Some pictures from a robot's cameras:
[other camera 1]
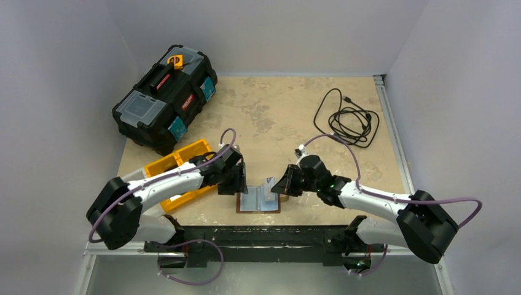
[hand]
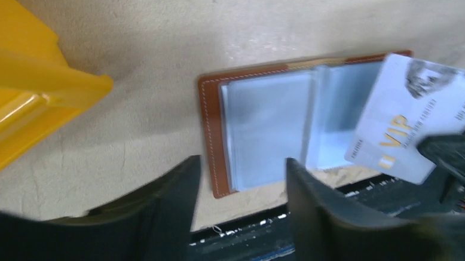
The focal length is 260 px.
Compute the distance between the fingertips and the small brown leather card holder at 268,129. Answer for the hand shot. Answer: 0.040 m
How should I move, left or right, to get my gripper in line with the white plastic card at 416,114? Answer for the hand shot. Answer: Right
